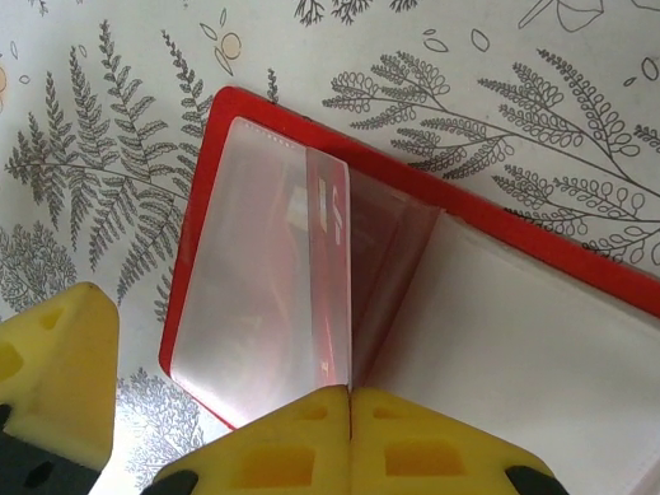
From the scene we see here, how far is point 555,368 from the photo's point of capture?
0.376 feet

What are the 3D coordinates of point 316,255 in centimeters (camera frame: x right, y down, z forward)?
(-0.4, 0.2, 13.8)

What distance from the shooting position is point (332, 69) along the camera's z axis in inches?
5.04

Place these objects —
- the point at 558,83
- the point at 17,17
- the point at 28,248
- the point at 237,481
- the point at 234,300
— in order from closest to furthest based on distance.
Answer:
the point at 237,481 → the point at 558,83 → the point at 234,300 → the point at 17,17 → the point at 28,248

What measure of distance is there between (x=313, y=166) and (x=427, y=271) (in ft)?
0.133

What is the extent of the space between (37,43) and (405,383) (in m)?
0.181

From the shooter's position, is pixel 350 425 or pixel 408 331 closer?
pixel 350 425

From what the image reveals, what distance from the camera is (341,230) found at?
13.2 cm

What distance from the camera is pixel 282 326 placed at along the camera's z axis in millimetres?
151

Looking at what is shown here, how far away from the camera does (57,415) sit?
103mm

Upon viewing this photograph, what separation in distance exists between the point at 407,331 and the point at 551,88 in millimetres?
68

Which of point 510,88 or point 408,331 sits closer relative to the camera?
point 510,88

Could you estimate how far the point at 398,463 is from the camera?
7.3 centimetres

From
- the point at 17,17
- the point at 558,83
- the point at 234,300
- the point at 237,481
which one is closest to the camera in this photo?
the point at 237,481

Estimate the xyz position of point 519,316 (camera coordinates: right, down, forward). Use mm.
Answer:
(45, 16, 116)

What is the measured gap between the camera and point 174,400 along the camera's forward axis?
190mm

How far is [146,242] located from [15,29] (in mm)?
101

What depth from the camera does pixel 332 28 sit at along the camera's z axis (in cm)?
12.5

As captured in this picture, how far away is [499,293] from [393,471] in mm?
59

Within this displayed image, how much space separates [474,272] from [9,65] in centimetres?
19.8

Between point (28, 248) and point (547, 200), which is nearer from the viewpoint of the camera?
point (547, 200)

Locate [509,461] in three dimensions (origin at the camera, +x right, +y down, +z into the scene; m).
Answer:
(0.023, 0.028, 0.065)

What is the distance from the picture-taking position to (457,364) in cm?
12.7
